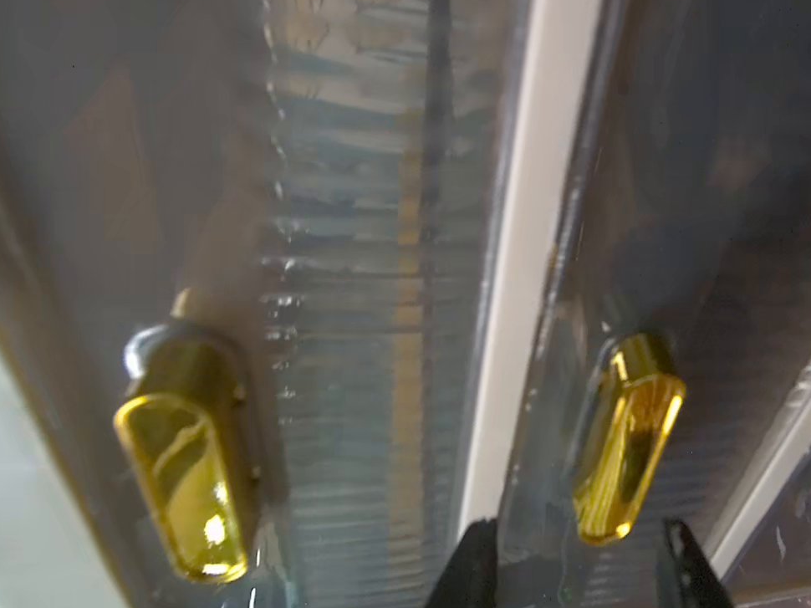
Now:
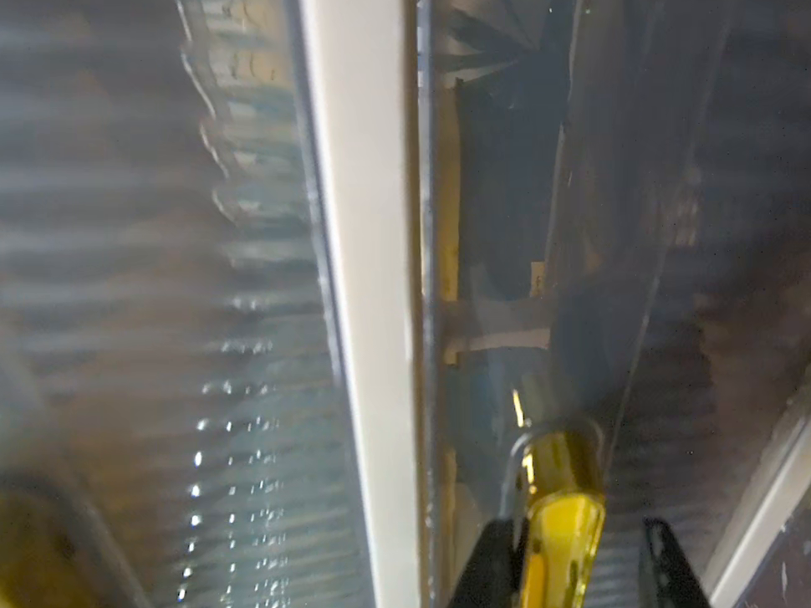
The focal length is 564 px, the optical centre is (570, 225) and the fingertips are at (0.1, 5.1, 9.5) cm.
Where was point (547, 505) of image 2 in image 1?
[634, 388]
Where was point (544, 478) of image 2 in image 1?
[632, 367]
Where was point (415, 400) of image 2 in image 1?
[543, 292]
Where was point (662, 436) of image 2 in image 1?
[724, 349]
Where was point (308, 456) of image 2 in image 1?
[436, 344]
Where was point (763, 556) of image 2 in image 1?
[787, 480]
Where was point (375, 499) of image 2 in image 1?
[491, 384]
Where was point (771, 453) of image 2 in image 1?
[805, 378]
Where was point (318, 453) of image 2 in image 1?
[445, 343]
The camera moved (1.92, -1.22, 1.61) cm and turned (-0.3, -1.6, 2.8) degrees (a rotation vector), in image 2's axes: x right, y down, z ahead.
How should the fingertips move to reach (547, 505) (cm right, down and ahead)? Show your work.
In image 1: (634, 388)
Lens distortion: small
Without the rotation = (634, 388) rotated by (0.3, 1.6, -2.8) degrees = (658, 382)
Parallax in y = 382 - 505 = -123 px
Pixels from centre = 382 - 225 = 157 px
Depth = (focal length · move down - pixels from centre · move ahead) / parallax = (564 · (-1.22) - 157 · 1.61) / (-123) = (-688.08 - 252.77) / (-123) = -940.85 / (-123) = 7.6 cm
Right of the camera ≈ -0.3 cm
Down from the camera ≈ 3.5 cm
Offset = (right, down, depth) - fingertips = (-0.3, 3.5, 7.6) - (0.1, 5.1, 9.5) = (-0.4, -1.6, -1.9) cm
Between the fingers? no
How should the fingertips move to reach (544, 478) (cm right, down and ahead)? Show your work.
In image 1: (632, 367)
Lens distortion: small
Without the rotation = (632, 367) rotated by (0.3, 1.6, -2.8) degrees = (655, 361)
Parallax in y = 361 - 478 = -117 px
Pixels from centre = 361 - 225 = 136 px
Depth = (focal length · move down - pixels from centre · move ahead) / parallax = (564 · (-1.22) - 136 · 1.61) / (-117) = (-688.08 - 218.96) / (-117) = -907.04 / (-117) = 7.8 cm
Right of the camera ≈ -0.4 cm
Down from the camera ≈ 3.2 cm
Offset = (right, down, depth) - fingertips = (-0.4, 3.2, 7.8) - (0.1, 5.1, 9.5) = (-0.5, -1.9, -1.7) cm
Between the fingers? no
